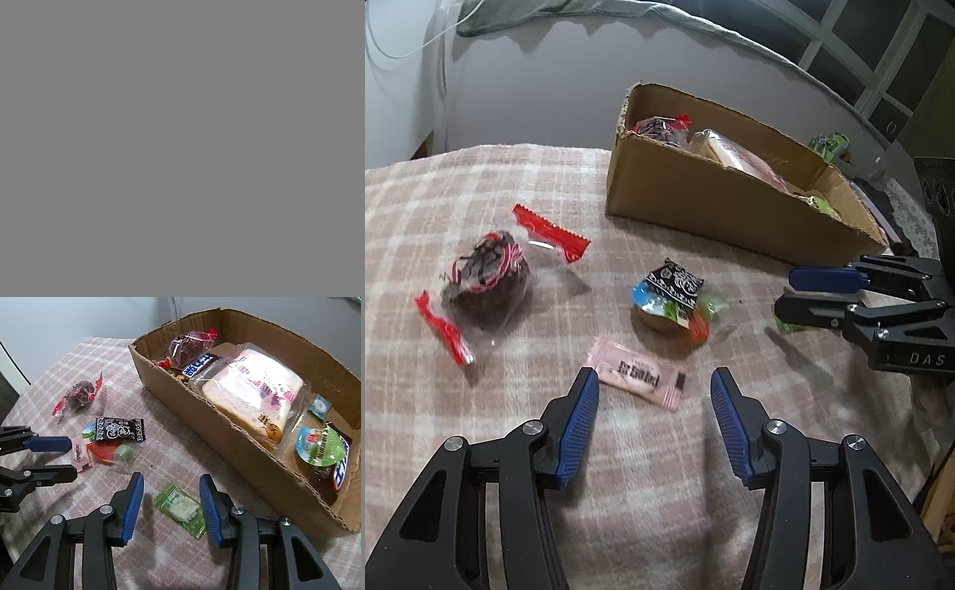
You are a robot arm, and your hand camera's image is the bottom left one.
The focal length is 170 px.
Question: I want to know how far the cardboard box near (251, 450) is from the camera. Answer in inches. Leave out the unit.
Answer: 3.5

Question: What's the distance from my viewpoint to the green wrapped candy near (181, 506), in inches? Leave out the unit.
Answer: 5.1

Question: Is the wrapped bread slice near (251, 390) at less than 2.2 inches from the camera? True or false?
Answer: False.

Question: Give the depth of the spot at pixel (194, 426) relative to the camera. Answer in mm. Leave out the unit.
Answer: 152

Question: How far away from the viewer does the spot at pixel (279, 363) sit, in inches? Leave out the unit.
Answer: 5.8

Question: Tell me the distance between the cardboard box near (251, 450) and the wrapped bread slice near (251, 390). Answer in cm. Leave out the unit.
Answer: 6.7

